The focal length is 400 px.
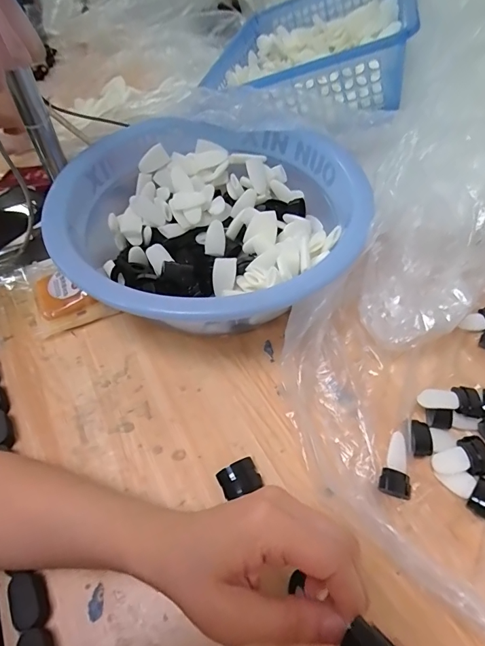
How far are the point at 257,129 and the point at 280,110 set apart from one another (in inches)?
2.01

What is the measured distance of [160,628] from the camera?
289 millimetres

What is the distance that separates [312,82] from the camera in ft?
1.67

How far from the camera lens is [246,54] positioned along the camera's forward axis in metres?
0.78

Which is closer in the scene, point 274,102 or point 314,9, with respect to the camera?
point 274,102

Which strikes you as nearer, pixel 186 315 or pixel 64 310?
pixel 186 315

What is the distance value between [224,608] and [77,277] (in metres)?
0.29

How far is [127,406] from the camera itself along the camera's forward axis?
0.40 metres

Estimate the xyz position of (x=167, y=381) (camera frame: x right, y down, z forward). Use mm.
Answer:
(-78, 61, 417)

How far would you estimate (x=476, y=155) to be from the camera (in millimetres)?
478

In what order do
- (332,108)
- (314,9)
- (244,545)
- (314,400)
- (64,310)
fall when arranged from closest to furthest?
(244,545) → (314,400) → (64,310) → (332,108) → (314,9)

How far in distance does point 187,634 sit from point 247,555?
155mm

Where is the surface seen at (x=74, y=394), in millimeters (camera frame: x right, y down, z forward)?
(-172, 73, 409)

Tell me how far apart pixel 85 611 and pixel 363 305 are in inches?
14.02

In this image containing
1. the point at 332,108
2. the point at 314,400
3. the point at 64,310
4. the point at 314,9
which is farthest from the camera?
the point at 314,9

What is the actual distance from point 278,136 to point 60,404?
1.405 ft

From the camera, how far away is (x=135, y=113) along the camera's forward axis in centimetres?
54.6

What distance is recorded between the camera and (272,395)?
40.8 centimetres

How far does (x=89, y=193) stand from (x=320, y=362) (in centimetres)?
33.0

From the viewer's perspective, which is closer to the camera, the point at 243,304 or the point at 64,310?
the point at 243,304

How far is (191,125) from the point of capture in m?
0.53

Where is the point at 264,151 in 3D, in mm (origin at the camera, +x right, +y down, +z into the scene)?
(31, -237, 552)

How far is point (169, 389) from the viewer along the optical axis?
16.20 inches
